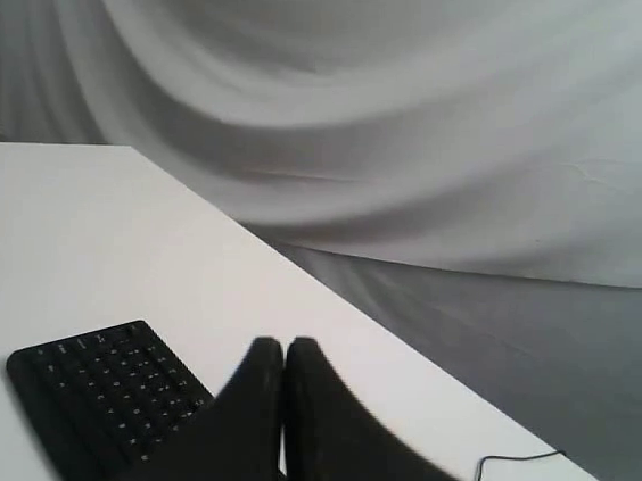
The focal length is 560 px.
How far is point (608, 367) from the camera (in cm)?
108.5
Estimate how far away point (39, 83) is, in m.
2.04
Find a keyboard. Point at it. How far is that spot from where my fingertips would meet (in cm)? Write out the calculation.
Where the fingertips would meet: pixel (284, 407), depth ~ 12.0 cm
Keyboard: pixel (107, 395), depth ~ 49.8 cm
Forward = object depth - fingertip depth = 49.8 - 12.0 = 37.8 cm
Right of the fingertips ~ -15.1 cm
Down from the fingertips ~ 9.5 cm
Straight-line distance = sqrt(forward**2 + right**2 + down**2) = sqrt(37.8**2 + (-15.1)**2 + 9.5**2) = 41.8 cm
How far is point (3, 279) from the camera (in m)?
0.64
